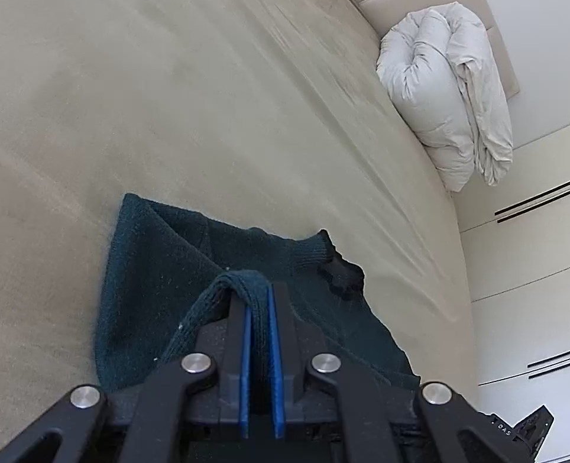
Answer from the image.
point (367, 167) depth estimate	64 centimetres
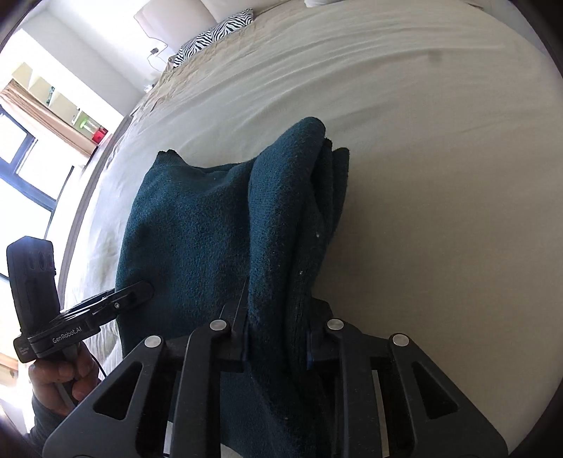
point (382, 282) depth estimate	15 centimetres
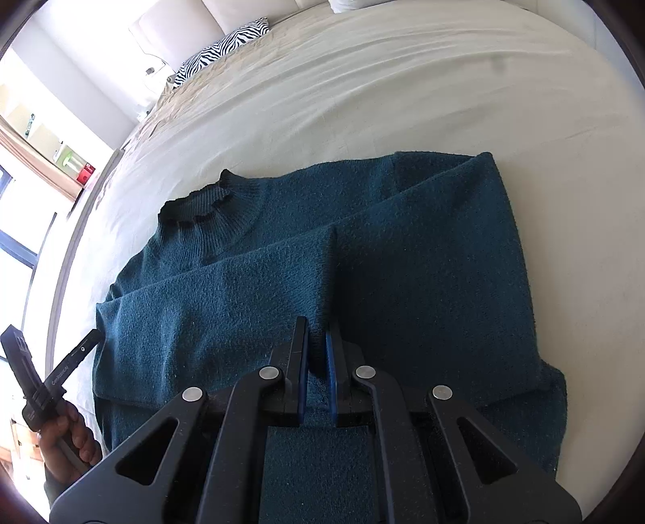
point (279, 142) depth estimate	24 centimetres
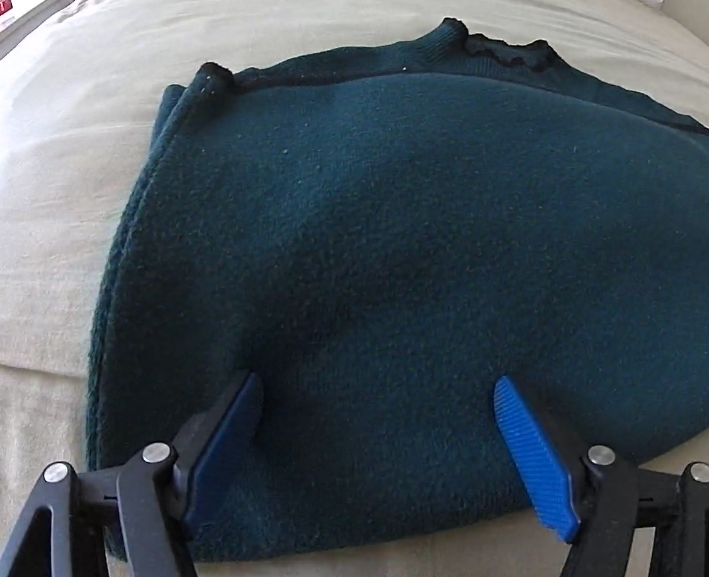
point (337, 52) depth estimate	23 centimetres
